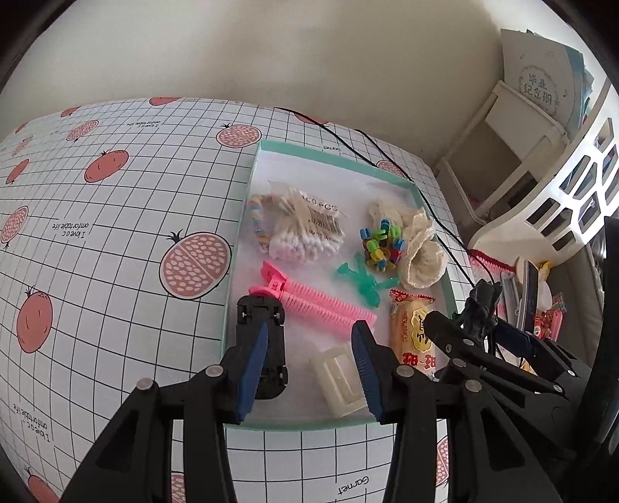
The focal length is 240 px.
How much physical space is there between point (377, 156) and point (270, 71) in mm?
280

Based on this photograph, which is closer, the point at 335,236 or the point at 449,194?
the point at 335,236

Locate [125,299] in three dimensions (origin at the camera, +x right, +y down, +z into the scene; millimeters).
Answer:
(-156, 28, 156)

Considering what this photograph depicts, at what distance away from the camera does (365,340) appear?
99 mm

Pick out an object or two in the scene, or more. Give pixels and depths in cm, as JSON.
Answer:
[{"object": "worktop", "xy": [115, 201], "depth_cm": 19.1}, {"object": "toy car", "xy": [276, 348], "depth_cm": 15.6}]

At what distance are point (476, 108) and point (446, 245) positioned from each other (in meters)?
0.383

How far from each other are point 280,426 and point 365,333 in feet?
0.320

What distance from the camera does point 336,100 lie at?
41.2cm

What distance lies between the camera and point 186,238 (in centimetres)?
20.1

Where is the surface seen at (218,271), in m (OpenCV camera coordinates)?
(-0.078, 0.005, 0.197)

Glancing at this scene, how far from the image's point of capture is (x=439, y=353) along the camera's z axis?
0.703ft

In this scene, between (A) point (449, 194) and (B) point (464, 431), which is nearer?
(B) point (464, 431)

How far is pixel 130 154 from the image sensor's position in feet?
0.743

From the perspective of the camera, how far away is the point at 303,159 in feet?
0.928

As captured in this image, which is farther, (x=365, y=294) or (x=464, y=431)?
(x=365, y=294)

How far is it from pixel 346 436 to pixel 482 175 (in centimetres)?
69.2

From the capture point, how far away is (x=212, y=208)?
0.225 metres

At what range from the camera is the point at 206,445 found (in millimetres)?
41
